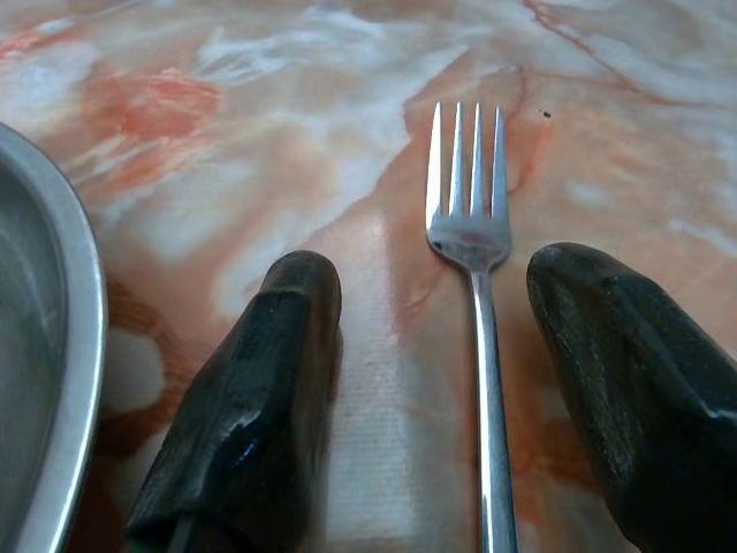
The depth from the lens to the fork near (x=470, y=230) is 5.0 in.
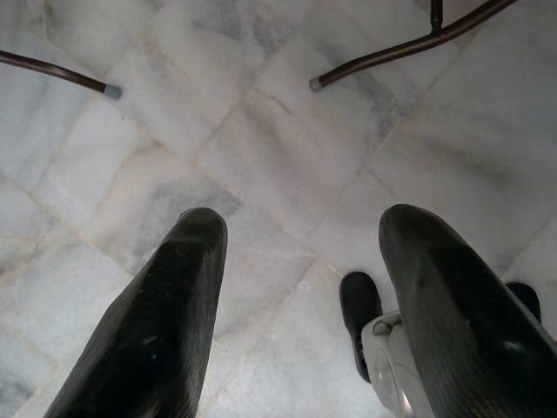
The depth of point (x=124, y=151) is 28.5 in.
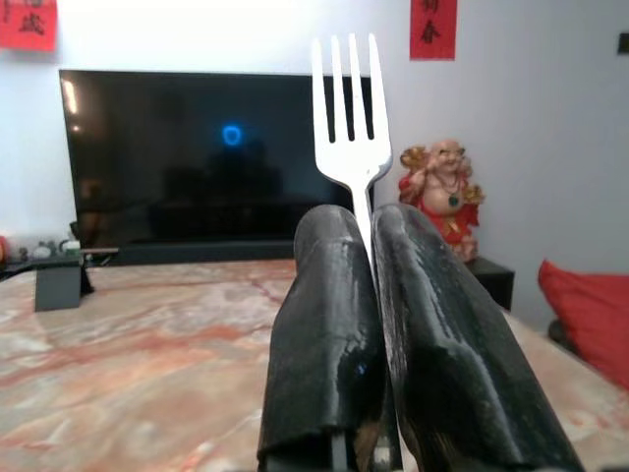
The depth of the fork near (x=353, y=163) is 4.6 in.
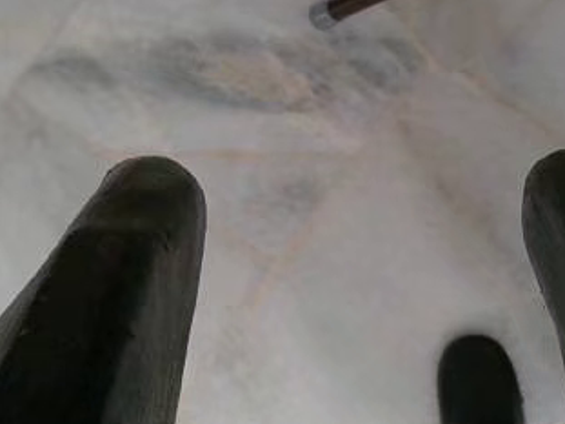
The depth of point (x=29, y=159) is 28.9 in.
